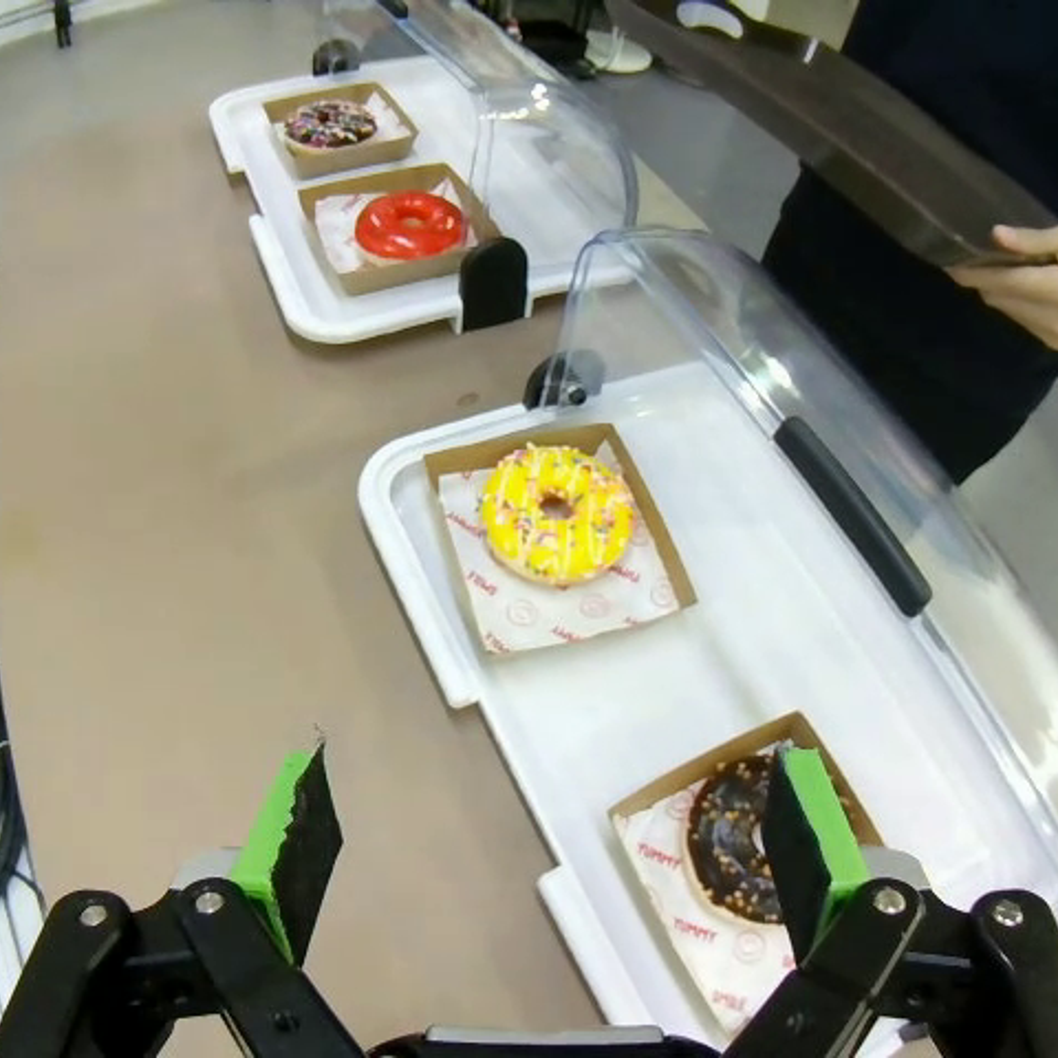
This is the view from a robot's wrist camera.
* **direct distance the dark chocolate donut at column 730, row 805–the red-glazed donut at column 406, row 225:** 499 mm.
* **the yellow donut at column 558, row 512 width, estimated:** 92 mm.
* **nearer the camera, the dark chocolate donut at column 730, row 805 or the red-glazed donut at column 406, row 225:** The dark chocolate donut.
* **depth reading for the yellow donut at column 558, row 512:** 480 mm.
